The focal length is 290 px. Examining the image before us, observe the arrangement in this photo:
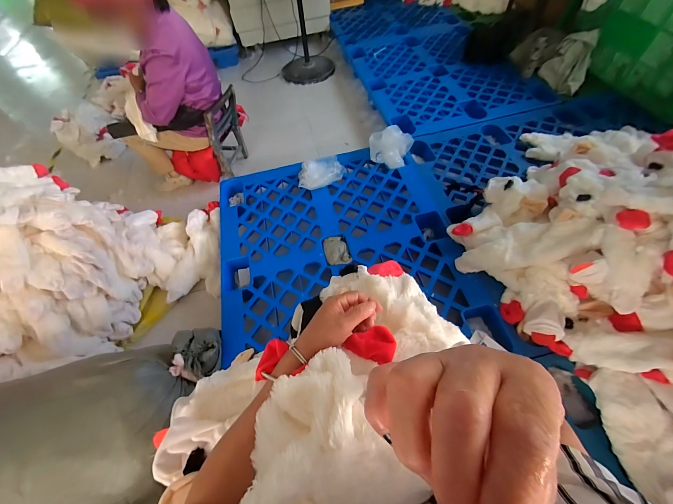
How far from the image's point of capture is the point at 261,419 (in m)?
0.34

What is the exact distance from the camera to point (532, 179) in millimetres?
1311

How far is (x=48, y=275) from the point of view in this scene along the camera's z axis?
1.06m

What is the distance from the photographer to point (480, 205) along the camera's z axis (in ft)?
4.35

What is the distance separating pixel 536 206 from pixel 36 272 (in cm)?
187.0

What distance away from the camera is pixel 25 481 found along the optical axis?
739mm

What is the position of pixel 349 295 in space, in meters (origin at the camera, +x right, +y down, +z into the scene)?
(0.020, 0.066, 0.434)

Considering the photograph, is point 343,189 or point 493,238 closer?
point 493,238

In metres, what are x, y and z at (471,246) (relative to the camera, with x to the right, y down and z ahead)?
(0.529, -0.020, 1.128)

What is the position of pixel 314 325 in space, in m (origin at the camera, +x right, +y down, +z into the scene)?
(-0.031, 0.104, 0.405)

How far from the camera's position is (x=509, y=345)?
967mm

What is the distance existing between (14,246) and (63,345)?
0.39 metres

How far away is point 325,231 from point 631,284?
3.361 feet

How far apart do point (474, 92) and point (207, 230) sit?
1.90 metres

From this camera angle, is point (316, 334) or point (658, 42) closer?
point (316, 334)

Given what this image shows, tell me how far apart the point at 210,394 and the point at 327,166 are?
45.11 inches

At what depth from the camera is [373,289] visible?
0.53 m

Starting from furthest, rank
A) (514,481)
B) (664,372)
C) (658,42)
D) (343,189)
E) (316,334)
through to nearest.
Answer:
(658,42) → (343,189) → (664,372) → (316,334) → (514,481)

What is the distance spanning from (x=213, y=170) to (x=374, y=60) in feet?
4.98

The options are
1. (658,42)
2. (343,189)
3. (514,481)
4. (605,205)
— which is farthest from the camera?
(658,42)

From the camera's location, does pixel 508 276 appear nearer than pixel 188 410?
No

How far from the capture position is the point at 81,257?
1.09 meters

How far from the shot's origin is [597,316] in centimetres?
85.8
